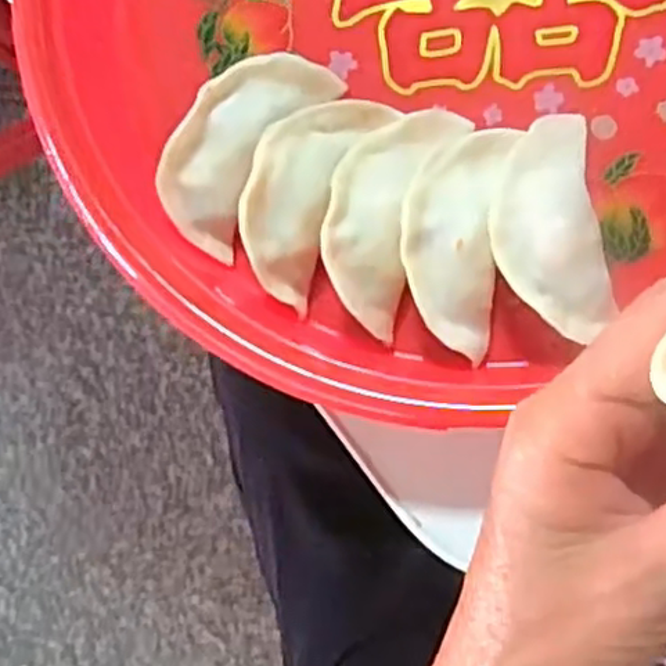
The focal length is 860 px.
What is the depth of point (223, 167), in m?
0.287
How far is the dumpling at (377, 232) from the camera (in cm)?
29.3
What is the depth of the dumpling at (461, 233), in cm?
29.1
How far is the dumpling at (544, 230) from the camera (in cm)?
29.0
